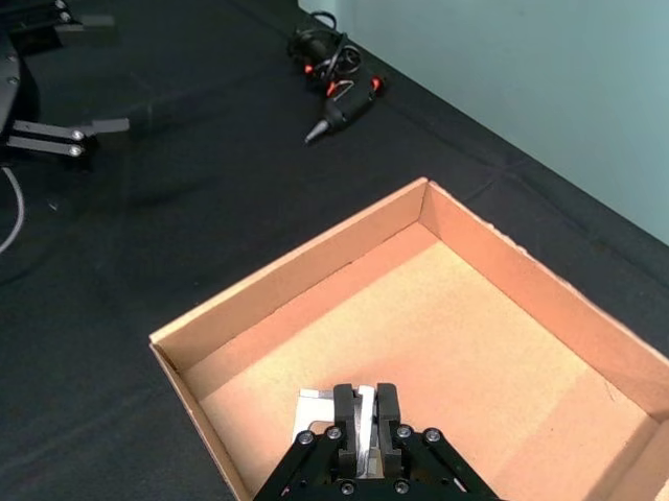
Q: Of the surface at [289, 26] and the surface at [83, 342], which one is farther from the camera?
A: Checking the surface at [83, 342] against the surface at [289, 26], the farther from the camera turns out to be the surface at [289, 26].
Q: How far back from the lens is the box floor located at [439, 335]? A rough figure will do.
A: Measured from the camera, the box floor located at [439, 335] is 26 centimetres away.
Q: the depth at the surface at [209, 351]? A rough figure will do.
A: Relative to the camera, the surface at [209, 351] sits at a depth of 24 centimetres.
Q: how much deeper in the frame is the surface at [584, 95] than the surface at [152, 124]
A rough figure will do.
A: From the viewpoint, the surface at [584, 95] is farther than the surface at [152, 124] by approximately 18 centimetres.
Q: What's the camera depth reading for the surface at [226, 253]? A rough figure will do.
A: The scene depth at the surface at [226, 253] is 29 centimetres.
